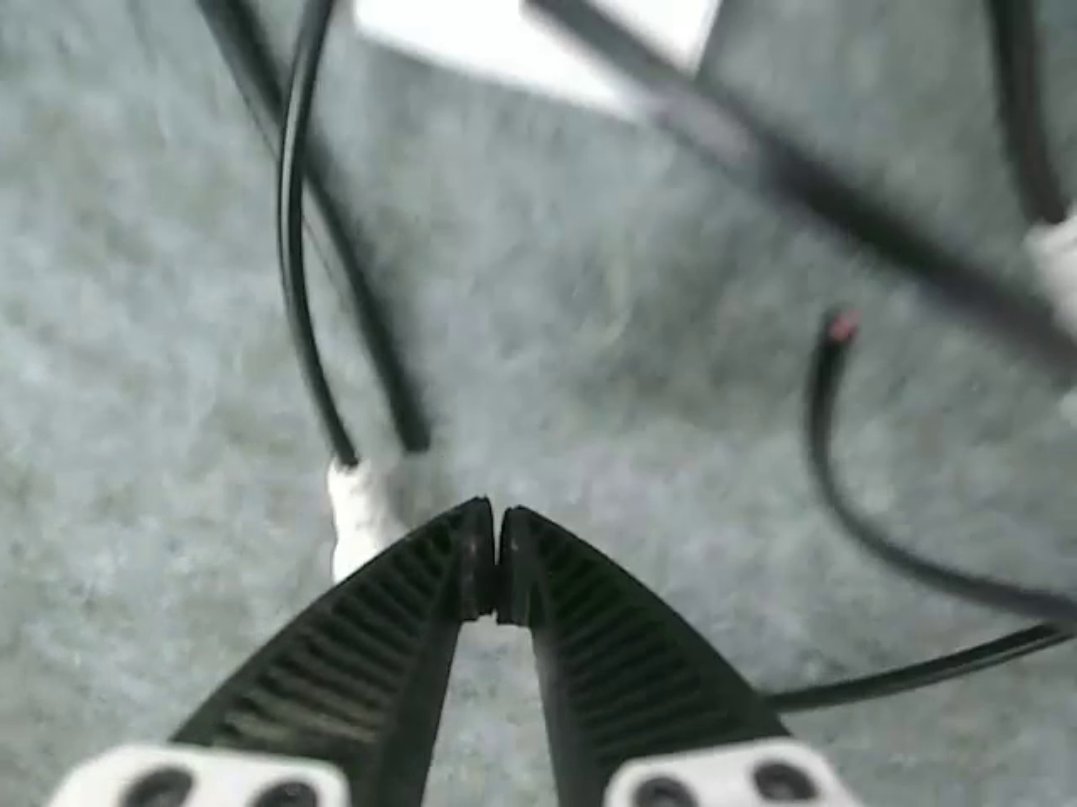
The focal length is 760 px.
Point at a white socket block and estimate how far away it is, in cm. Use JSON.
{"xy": [495, 41], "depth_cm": 11.3}
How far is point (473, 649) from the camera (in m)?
0.168
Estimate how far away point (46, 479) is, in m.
0.150
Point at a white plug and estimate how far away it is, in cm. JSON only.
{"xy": [364, 520], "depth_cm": 15.3}
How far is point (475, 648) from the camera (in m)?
0.168
